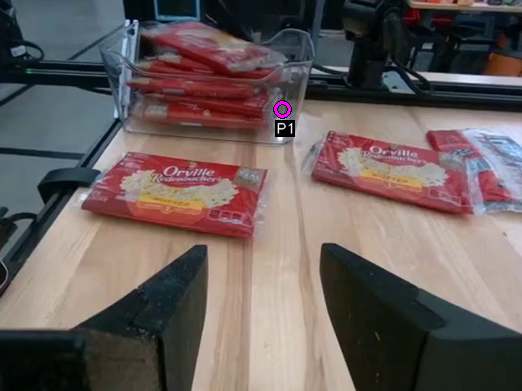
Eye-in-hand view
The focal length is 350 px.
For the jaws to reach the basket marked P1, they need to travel 0.05 m right, 0.01 m up and 0.33 m forward.
